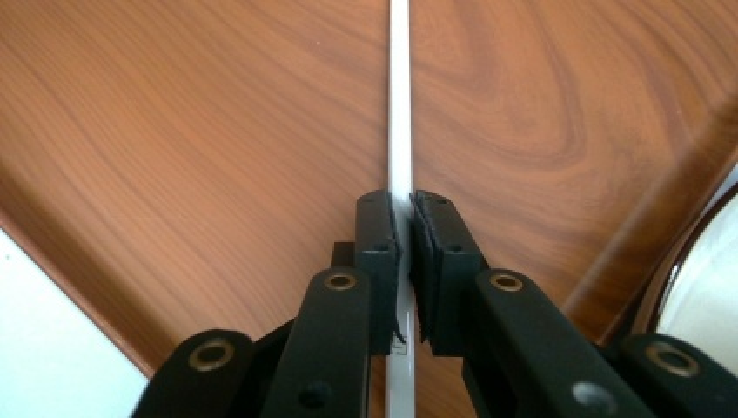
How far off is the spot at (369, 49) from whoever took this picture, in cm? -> 12.3
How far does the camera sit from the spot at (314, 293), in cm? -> 6.7
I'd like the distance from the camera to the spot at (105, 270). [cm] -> 10.6
